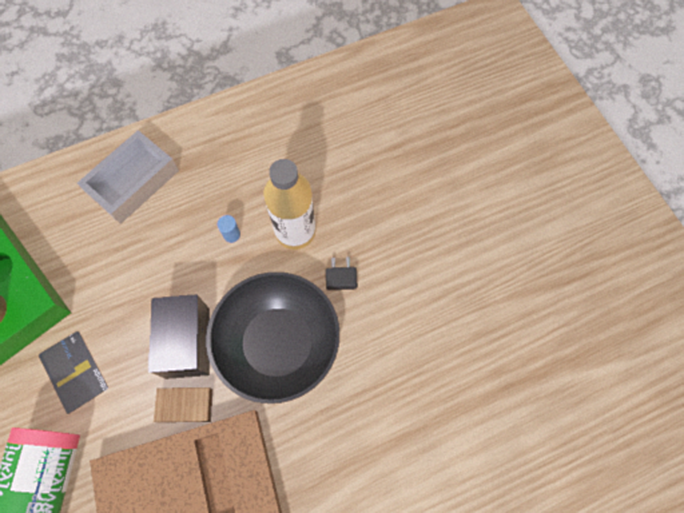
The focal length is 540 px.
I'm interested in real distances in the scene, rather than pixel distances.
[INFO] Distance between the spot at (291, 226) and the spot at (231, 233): 3.7 inches
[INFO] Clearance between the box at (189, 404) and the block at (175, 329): 0.5 inches
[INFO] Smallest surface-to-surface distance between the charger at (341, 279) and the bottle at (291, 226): 1.5 inches
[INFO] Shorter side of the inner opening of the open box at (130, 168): 2.0 inches
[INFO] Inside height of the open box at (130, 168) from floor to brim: 1.0 inches
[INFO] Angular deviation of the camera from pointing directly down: 20 deg
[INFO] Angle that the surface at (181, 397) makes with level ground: 0 deg
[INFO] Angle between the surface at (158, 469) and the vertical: 90 deg
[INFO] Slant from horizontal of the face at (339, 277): 0 deg
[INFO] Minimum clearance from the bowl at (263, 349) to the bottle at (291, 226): 1.8 inches
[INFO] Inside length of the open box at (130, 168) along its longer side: 3.5 inches
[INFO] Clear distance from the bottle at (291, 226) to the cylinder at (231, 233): 1.8 inches
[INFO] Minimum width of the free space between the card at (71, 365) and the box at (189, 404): 2.5 inches
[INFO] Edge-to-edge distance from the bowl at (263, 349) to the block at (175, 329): 0.2 inches
